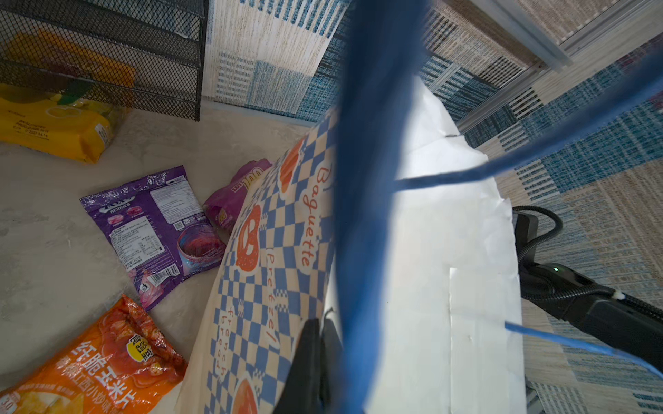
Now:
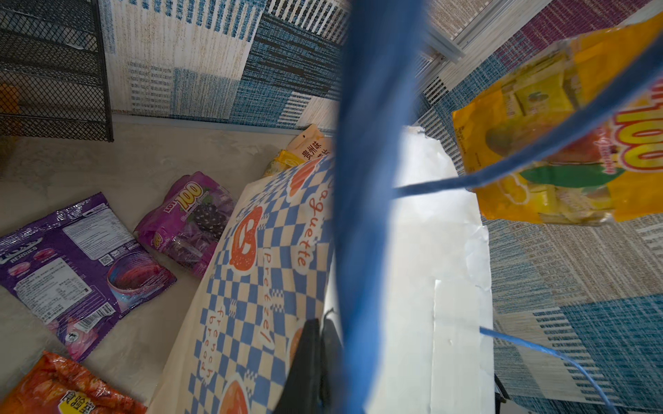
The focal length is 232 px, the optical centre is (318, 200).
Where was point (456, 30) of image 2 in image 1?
[565, 33]
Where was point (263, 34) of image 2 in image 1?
[343, 31]
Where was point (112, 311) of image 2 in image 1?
[177, 272]
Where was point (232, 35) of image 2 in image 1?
[313, 31]
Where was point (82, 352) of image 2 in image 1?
[149, 302]
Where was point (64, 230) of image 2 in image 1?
[151, 193]
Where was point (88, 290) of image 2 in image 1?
[162, 249]
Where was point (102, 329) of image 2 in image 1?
[167, 286]
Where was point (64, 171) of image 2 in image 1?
[157, 143]
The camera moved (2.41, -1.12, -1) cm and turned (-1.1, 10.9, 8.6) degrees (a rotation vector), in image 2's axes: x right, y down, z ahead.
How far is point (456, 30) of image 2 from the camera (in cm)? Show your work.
Match in image 1: (565, 33)
Lens distortion: small, but non-square pixels can throw off triangulation
Depth by eye ~ 64.7 cm
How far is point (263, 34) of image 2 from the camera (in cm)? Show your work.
Match in image 1: (343, 31)
Lens distortion: small, but non-square pixels can throw off triangulation
Depth by eye ~ 45.9 cm
